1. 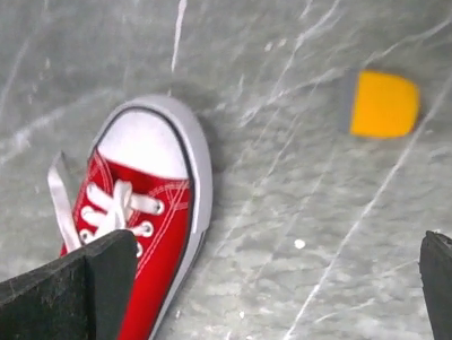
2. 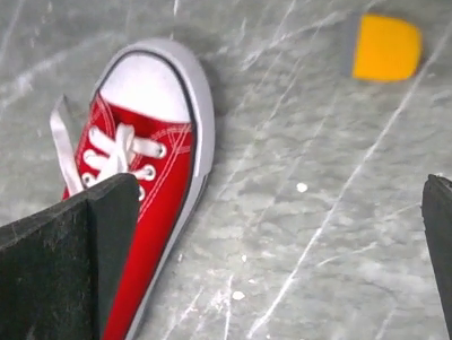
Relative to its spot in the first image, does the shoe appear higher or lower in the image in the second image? higher
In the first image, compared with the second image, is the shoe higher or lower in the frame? lower
